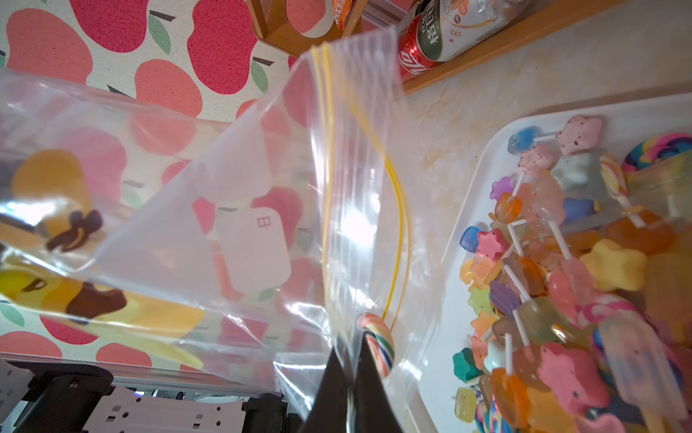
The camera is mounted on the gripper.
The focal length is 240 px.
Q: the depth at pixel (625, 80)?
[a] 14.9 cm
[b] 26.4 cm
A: a
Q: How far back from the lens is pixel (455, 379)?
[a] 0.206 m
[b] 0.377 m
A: a
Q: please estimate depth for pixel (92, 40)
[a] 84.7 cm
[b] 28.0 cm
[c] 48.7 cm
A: c
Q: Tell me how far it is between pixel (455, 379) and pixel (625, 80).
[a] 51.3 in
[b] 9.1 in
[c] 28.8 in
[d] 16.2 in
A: b
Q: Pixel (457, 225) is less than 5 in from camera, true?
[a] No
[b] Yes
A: a
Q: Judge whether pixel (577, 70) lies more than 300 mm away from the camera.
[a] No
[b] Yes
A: a
